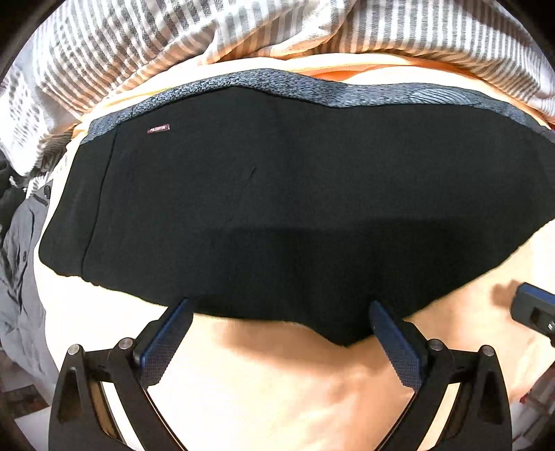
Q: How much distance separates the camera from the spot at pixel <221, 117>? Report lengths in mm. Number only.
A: 137
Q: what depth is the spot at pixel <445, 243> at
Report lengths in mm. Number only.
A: 106
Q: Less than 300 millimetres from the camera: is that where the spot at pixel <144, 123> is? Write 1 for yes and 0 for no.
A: 1
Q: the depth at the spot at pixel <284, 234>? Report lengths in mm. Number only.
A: 118
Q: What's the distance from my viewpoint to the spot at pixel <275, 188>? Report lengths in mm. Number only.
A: 124
